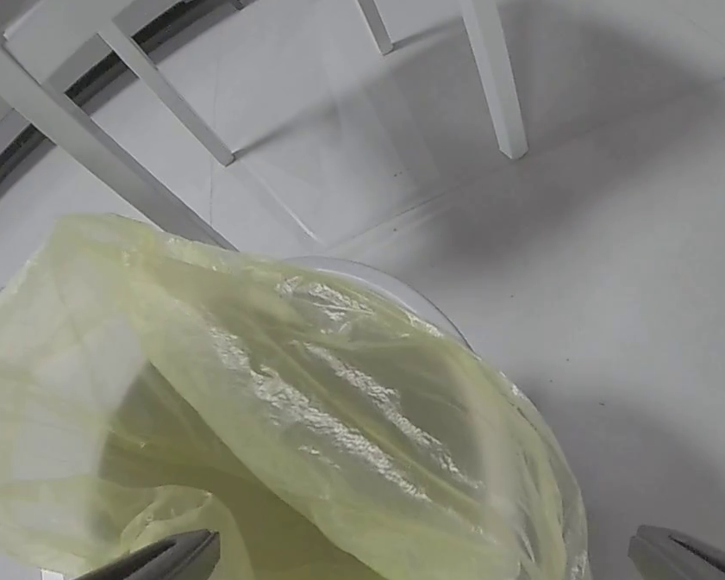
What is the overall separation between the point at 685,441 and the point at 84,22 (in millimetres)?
541

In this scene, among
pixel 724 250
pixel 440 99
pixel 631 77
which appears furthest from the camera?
pixel 440 99

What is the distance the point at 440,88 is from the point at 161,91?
419 mm

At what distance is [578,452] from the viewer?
0.33m

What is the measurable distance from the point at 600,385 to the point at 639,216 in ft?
0.60

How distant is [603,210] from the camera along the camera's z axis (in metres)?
0.42

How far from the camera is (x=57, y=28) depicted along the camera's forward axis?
24.8 centimetres

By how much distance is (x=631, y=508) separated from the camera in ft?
0.95

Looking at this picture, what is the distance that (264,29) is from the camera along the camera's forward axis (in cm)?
101.9

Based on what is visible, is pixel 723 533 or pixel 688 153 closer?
pixel 723 533

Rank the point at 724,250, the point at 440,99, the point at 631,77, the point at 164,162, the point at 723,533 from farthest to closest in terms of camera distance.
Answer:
1. the point at 164,162
2. the point at 440,99
3. the point at 631,77
4. the point at 724,250
5. the point at 723,533

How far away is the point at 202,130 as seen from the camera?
0.71 metres

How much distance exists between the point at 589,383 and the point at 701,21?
57.7 cm

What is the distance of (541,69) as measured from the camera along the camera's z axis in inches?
22.02

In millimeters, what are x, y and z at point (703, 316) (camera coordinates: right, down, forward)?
(302, 21, 330)

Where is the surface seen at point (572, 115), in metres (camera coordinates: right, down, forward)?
(0.254, -0.219, 0.498)

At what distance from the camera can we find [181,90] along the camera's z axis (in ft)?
3.45

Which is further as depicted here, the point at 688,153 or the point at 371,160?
the point at 371,160

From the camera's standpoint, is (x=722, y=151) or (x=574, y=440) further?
(x=722, y=151)

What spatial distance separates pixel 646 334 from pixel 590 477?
0.14 meters

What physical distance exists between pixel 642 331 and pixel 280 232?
1.523ft

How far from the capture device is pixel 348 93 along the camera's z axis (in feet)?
2.34

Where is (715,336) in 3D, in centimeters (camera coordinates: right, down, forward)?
(30.6, 3.7, 31.8)
